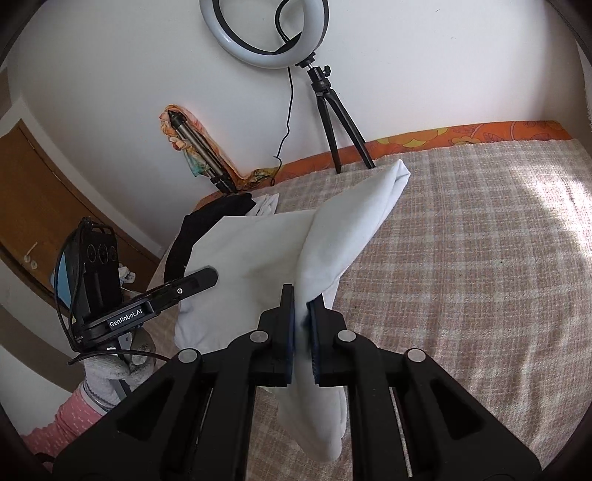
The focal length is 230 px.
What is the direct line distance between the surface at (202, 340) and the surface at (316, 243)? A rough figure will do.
14 cm

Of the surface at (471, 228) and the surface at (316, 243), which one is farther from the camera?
the surface at (471, 228)

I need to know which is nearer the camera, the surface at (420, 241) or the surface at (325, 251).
the surface at (325, 251)

